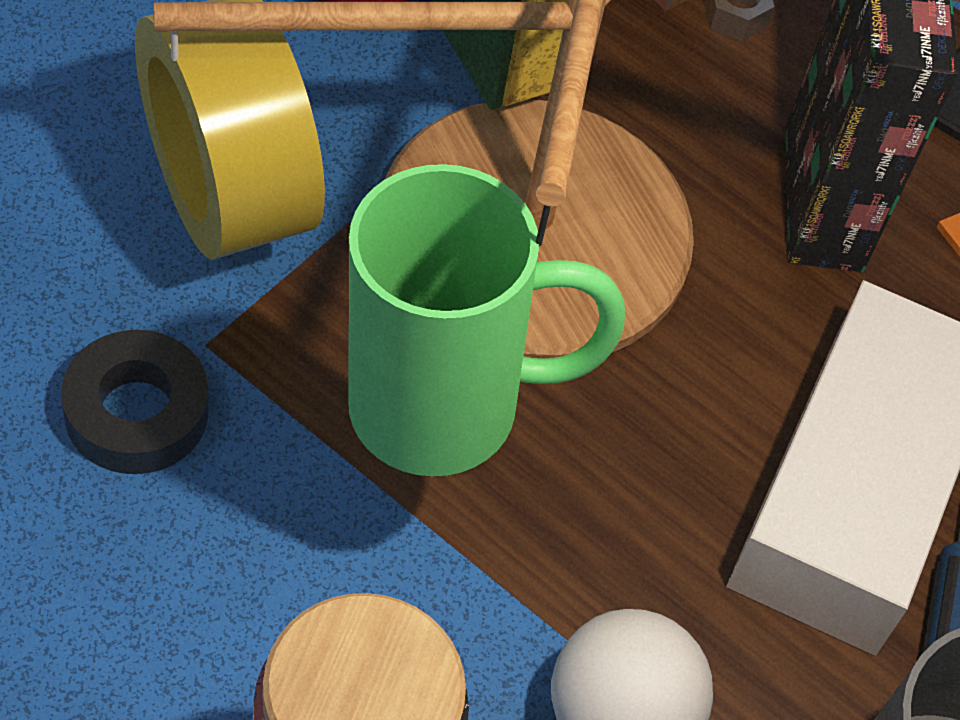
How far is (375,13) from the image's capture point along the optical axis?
2.676 ft

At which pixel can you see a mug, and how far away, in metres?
(458, 360), 0.700 metres

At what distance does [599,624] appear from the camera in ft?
2.620

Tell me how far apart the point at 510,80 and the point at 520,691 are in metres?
0.302

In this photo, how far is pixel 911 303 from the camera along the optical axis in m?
0.912

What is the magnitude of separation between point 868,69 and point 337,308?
27.0 cm

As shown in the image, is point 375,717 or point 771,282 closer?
point 375,717

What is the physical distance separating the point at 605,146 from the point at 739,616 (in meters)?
0.257

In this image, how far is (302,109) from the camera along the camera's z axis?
83.5 centimetres

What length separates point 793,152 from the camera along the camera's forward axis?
3.273ft

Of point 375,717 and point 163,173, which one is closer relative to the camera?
point 375,717

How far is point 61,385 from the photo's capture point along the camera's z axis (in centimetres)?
89.5

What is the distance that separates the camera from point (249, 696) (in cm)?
82.4

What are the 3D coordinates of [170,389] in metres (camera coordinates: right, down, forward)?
(-0.140, 0.013, 0.885)

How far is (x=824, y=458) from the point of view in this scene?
861mm

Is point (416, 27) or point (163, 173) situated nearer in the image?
point (416, 27)

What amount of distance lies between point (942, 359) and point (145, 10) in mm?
445

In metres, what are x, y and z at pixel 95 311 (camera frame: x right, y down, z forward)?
(-0.180, -0.023, 0.918)
